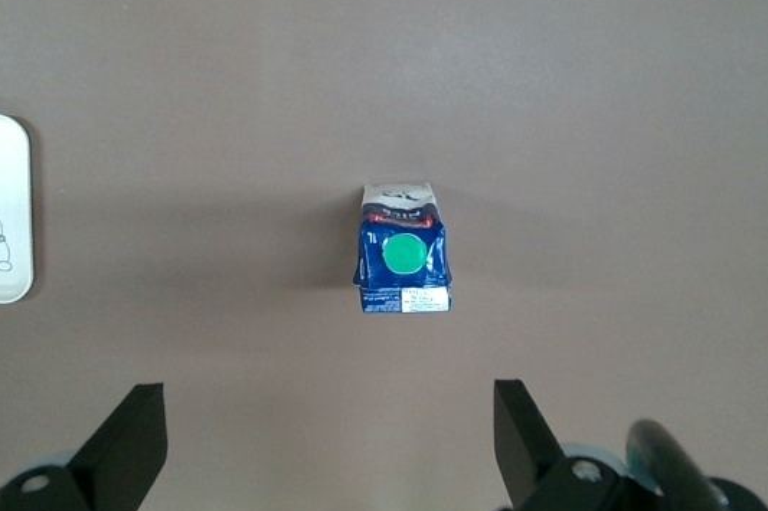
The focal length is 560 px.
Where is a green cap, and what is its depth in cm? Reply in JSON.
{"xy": [402, 251], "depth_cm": 44.1}
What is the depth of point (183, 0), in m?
0.61
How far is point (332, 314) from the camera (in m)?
0.66
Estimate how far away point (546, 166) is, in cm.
63.2
